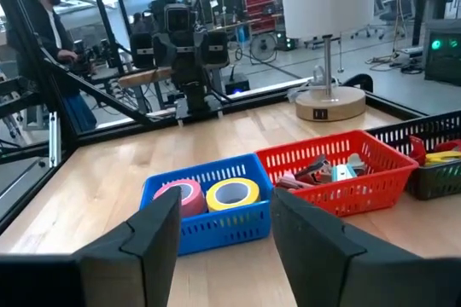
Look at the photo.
Q1. How far away is the black basket at pixel (445, 179) from the hand's fingertips? No need to be exact.
A1. 311 mm

Q2. Still short of the yellow tape roll at pixel (234, 192) after the jaws advance 480 mm straight ahead? Yes or no?
A2. No

Q3. how much further forward from the fingertips to the pink tape roll at pixel (195, 204)
No need to be exact.
A3. 186 mm

Q4. gripper to the yellow tape roll at pixel (234, 192): go left or go right?
A4. Right

Q5. How far must the end effector travel sideways and vertically to aim directly at the pink tape roll at pixel (195, 204)? No need to be exact.
A5. 19 mm left / 113 mm down

